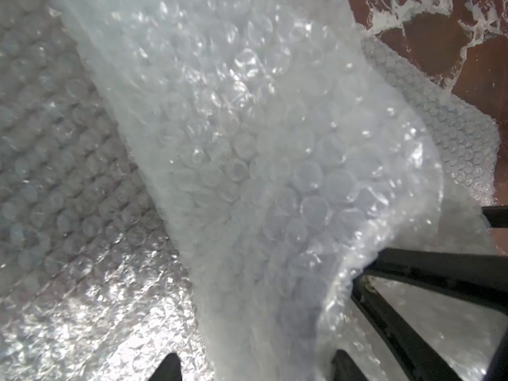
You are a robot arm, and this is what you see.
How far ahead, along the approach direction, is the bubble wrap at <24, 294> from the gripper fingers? 34 mm.
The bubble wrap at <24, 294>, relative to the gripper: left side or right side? Left.
